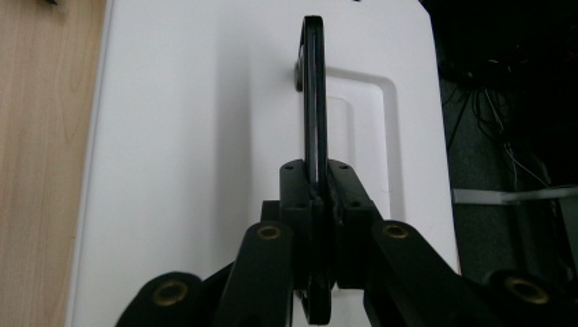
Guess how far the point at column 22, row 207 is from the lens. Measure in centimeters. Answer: 23.9 cm
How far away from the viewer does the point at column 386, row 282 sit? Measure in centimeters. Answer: 6.4 cm
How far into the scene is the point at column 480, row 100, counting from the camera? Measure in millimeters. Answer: 1593 mm
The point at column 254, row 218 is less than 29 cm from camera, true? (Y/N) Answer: Y
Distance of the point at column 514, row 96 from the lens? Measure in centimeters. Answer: 170.0 cm
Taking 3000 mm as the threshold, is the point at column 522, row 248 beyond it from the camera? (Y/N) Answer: N
